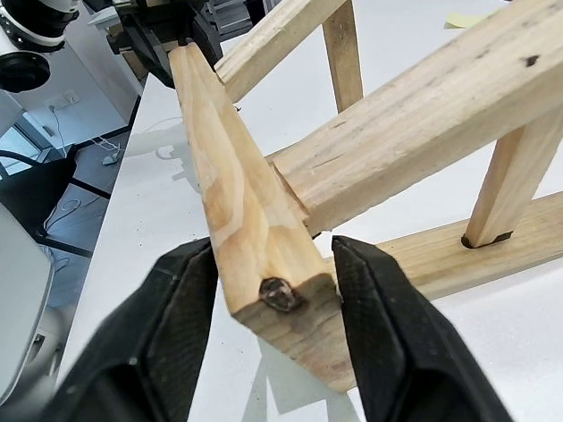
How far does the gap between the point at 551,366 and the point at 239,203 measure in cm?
18.0

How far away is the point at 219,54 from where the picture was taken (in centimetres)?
25.5

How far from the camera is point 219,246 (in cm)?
7.5

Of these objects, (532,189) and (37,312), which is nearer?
(532,189)

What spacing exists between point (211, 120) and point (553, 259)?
0.221 m

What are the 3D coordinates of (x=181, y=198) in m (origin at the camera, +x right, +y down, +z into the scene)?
(-0.113, -0.014, 0.307)

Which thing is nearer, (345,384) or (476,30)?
(476,30)

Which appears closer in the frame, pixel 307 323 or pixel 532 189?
pixel 307 323

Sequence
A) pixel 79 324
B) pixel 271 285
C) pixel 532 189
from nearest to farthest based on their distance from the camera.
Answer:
pixel 271 285, pixel 532 189, pixel 79 324

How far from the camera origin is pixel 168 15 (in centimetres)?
24.6

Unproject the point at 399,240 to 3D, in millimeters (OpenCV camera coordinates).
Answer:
(79, 20, 181)

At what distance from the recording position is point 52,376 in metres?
0.296

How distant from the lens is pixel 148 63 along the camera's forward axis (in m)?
0.250

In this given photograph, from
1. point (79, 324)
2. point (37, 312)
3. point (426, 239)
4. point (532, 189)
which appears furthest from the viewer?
point (37, 312)

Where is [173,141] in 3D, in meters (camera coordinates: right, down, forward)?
(-0.163, -0.104, 0.415)

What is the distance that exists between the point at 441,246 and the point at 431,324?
127 mm

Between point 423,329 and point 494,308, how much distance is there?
143mm

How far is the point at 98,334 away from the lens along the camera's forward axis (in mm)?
60

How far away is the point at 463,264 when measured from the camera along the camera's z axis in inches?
6.23

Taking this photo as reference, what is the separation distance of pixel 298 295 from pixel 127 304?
43 millimetres

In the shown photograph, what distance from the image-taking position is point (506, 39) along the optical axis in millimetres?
76

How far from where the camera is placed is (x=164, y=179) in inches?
13.48

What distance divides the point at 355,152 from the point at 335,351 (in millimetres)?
76
